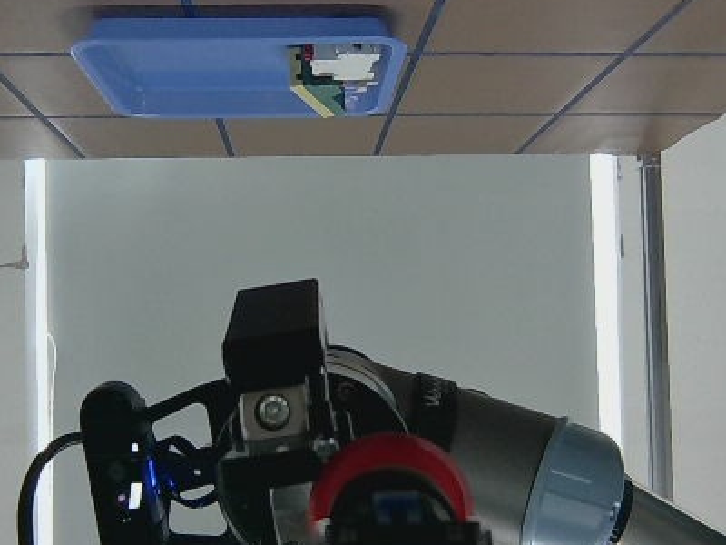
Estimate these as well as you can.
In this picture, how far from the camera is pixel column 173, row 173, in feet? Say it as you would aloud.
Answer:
Eight feet.
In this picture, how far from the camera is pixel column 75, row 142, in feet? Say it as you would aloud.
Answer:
Four feet.
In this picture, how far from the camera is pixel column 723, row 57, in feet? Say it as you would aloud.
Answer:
Three feet.
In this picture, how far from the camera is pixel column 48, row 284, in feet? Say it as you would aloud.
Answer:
Eight feet.
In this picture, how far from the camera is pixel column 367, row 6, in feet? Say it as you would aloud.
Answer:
Three feet.
